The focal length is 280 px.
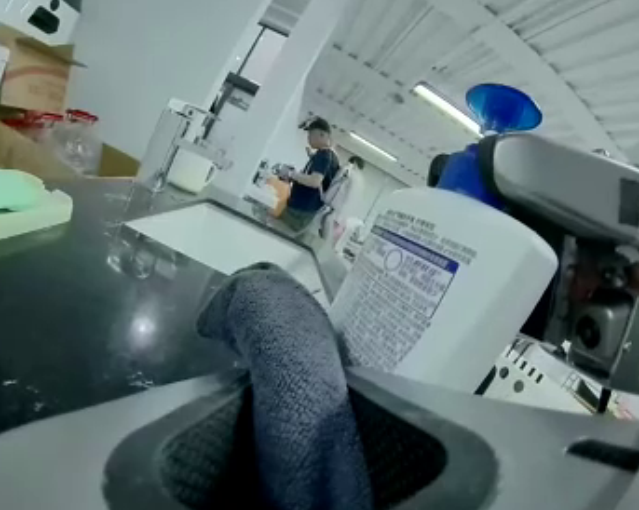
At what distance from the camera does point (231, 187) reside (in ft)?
6.38

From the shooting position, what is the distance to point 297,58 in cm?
174.8

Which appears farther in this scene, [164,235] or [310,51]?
[310,51]

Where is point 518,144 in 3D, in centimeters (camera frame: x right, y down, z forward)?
(7.5, -4.0, 8.9)

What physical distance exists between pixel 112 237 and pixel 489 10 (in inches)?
106.43

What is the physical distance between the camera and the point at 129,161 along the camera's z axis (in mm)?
1018

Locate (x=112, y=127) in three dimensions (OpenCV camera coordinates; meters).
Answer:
(-0.903, -0.552, 0.969)

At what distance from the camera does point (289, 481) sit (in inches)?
2.96

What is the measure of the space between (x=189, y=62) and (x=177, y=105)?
830 millimetres

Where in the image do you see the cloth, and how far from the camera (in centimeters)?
[293, 363], 8.9 centimeters

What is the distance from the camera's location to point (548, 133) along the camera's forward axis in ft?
8.37

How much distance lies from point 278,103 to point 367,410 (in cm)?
209.7

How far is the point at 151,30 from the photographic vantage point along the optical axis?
0.87 metres

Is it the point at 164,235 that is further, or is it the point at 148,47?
the point at 148,47

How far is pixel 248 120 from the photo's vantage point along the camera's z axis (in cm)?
181.9

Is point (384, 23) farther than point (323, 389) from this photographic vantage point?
Yes

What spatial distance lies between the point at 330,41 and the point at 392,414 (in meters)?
4.06

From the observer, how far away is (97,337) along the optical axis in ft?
0.41
